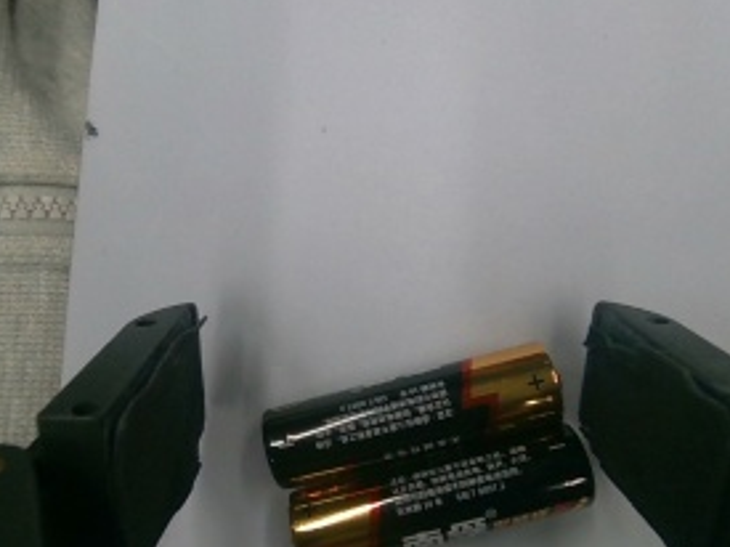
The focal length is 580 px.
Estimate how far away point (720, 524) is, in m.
0.062
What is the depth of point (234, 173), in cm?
11.2
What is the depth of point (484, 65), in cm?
11.0
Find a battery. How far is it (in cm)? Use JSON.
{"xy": [489, 394], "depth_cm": 9.2}
